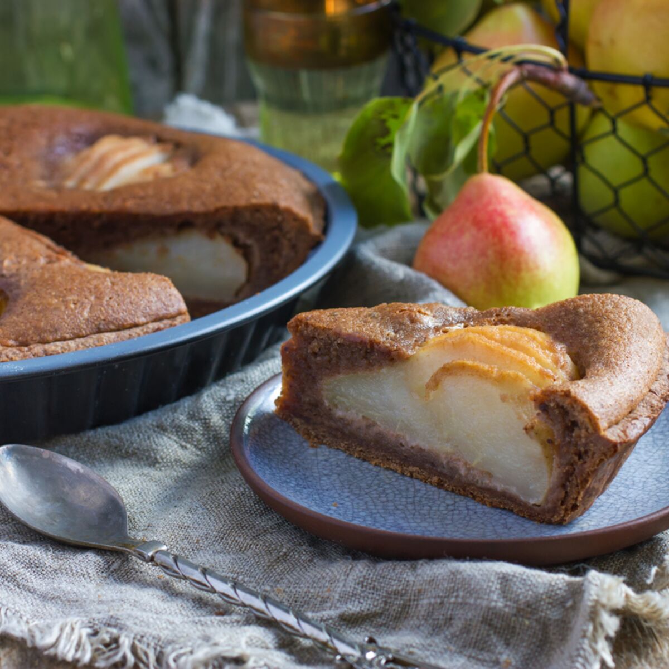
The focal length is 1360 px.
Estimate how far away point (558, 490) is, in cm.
40.1
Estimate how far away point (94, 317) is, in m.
0.45
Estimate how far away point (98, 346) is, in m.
0.44
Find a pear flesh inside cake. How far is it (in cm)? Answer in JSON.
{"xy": [469, 403], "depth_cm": 41.5}
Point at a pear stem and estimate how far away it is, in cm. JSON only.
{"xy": [541, 77], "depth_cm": 52.1}
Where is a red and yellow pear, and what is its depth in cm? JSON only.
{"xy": [502, 231], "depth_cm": 50.4}
